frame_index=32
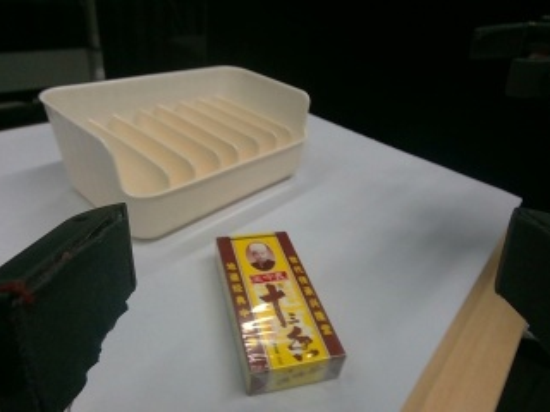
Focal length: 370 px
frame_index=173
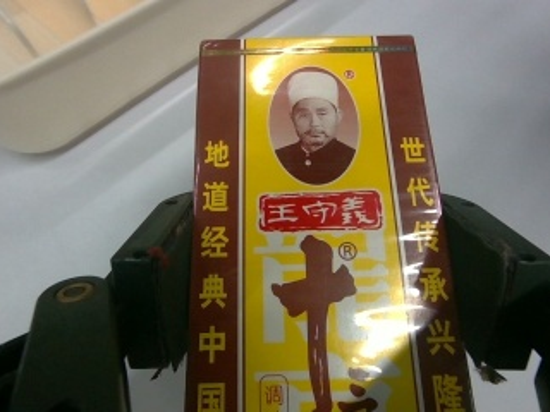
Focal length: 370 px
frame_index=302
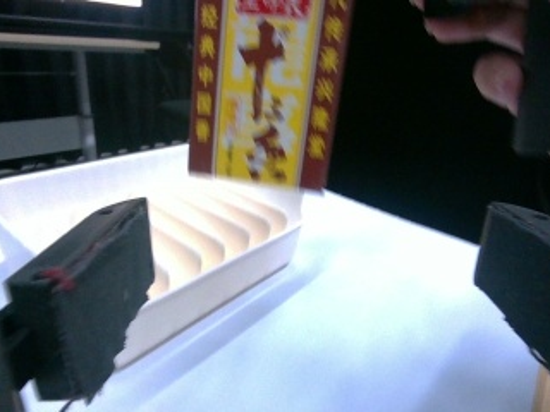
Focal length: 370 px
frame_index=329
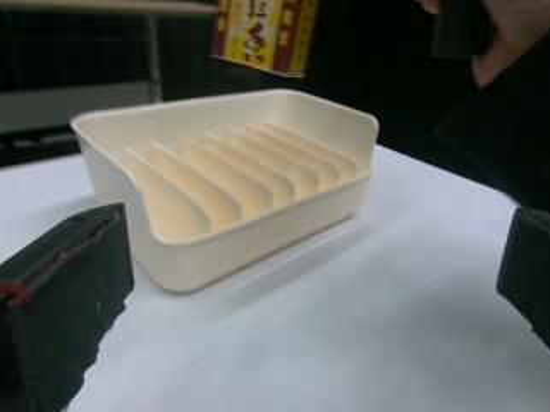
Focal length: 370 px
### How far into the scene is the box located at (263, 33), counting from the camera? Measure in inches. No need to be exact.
About 9 inches

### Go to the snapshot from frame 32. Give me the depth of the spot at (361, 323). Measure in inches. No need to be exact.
About 11 inches

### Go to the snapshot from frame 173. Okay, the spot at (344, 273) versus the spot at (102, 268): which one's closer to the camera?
The spot at (344, 273)

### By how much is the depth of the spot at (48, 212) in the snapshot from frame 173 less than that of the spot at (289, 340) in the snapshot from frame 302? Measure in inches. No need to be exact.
5 inches

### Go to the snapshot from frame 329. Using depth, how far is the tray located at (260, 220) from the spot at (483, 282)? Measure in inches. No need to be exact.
About 7 inches

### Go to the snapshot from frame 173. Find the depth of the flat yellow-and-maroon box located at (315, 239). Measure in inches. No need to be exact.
About 3 inches

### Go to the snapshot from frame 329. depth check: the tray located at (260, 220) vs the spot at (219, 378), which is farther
The tray located at (260, 220)

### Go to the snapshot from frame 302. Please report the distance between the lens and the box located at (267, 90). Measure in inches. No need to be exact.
About 6 inches

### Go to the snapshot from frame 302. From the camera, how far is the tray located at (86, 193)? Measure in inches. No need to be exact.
About 12 inches

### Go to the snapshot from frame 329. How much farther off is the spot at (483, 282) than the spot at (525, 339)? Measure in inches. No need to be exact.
About 2 inches

